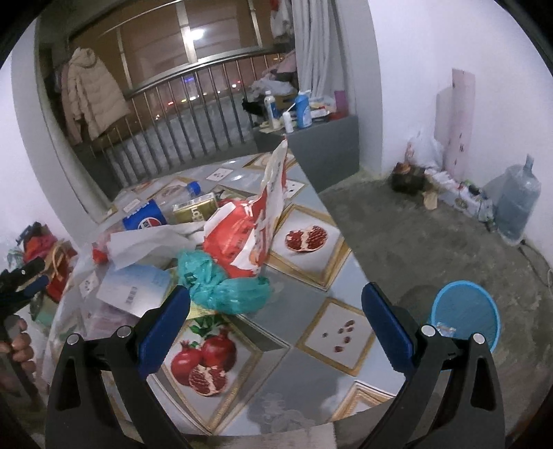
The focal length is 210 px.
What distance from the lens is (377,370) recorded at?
0.15m

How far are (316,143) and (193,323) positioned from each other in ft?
3.33

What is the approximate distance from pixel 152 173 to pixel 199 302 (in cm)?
247.5

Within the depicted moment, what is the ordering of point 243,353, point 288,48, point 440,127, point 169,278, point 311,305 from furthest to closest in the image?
point 288,48 → point 440,127 → point 169,278 → point 311,305 → point 243,353

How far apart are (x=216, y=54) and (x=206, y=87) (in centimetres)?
42.8

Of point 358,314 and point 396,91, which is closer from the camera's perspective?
point 358,314

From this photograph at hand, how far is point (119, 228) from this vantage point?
432 millimetres

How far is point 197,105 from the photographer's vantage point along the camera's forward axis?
1887 millimetres

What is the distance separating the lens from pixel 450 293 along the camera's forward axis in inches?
16.37

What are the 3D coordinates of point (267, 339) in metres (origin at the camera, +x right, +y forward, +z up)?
(-0.007, 0.194, -0.112)

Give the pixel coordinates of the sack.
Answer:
(249, 228)

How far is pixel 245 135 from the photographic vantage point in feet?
7.32

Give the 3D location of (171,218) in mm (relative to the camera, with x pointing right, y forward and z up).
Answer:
(-213, 407, 20)

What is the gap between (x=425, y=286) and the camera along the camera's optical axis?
25.01 inches

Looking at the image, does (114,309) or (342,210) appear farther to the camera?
(342,210)

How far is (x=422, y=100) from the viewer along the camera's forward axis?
3.094 feet

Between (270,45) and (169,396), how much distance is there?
8.838ft

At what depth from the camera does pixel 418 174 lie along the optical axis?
38.04 inches
